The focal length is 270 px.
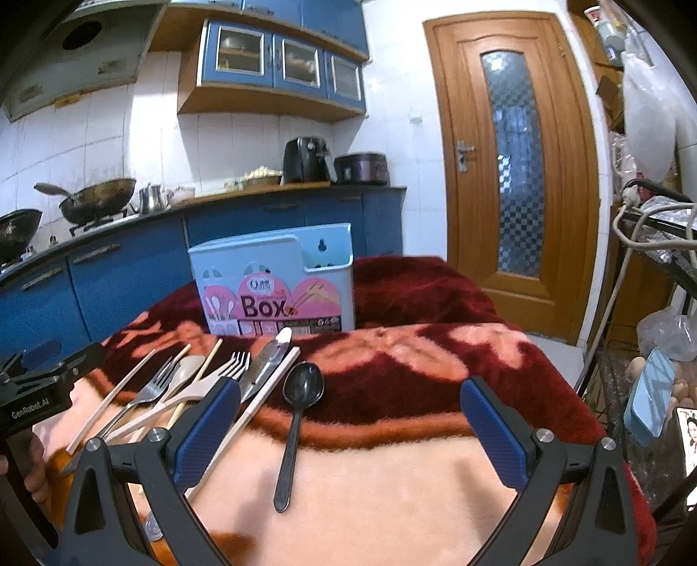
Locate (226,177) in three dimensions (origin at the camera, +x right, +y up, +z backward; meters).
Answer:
(-0.624, 0.634, -1.153)

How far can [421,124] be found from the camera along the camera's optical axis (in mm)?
1254

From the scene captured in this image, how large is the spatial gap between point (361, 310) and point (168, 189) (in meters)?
1.156

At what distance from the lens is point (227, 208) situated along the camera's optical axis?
74.0cm

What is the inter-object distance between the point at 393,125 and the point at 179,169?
48.19 inches

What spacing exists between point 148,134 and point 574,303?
2254mm

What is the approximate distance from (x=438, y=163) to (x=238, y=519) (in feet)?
5.231

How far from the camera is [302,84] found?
39.32 inches

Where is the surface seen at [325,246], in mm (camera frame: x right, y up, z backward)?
(-29, 67, -315)

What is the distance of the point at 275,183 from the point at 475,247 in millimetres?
1085

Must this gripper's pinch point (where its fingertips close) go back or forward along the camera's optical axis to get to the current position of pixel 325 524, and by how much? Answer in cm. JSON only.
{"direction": "back", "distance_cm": 3.4}

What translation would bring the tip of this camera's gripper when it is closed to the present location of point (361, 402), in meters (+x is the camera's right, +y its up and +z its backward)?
(0.007, -0.034, -0.051)

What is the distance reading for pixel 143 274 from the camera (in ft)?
1.886

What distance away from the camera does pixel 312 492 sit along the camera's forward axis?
0.373ft

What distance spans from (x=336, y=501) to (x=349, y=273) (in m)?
0.211

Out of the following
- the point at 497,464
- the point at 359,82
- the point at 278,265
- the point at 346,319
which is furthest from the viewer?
the point at 359,82

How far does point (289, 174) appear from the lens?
122.0 centimetres

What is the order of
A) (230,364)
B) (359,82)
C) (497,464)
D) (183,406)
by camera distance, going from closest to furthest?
(497,464) → (183,406) → (230,364) → (359,82)

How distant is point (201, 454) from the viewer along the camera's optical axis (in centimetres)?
6.7

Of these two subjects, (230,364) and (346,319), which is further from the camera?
(346,319)

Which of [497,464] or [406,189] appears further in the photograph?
[406,189]

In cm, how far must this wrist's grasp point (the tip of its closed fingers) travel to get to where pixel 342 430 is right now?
5.3

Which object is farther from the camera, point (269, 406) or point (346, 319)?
point (346, 319)

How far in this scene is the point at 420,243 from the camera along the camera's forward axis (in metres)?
1.559

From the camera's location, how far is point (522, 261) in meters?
1.199

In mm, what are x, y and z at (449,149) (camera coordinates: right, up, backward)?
(549, 834, -1214)

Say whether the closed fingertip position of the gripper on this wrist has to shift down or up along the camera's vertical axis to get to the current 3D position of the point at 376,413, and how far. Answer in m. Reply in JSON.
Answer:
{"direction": "down", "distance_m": 0.038}
